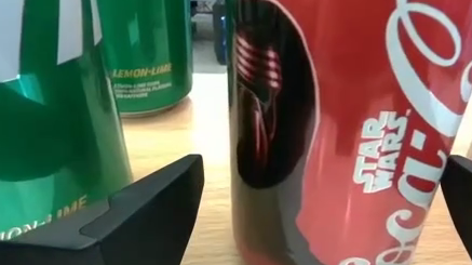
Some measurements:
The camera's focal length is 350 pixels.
Looking through the wrist camera, on which side of the gripper would you not find the green Sprite can seen at (30, 156): left or right?
A: right
B: left

A

To make more packing room between the gripper and the green Sprite can seen at (30, 156), which direction should the green Sprite can seen at (30, 156) be pushed, as seen from the camera, left or right?
A: right
B: left

B

